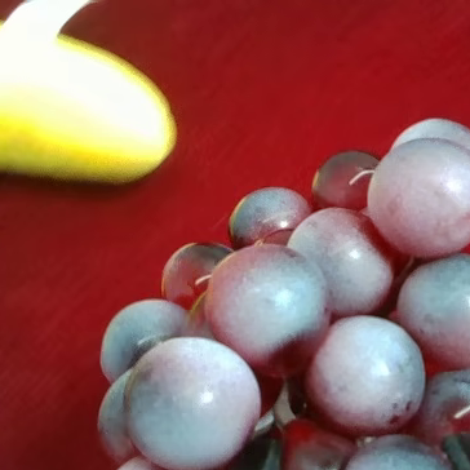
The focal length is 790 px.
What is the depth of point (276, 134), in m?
0.268
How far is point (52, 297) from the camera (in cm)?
25.6
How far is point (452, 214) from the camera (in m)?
0.110
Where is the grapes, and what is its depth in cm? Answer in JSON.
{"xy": [350, 375], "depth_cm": 10.7}
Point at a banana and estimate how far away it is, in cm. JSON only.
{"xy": [41, 109], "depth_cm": 24.0}
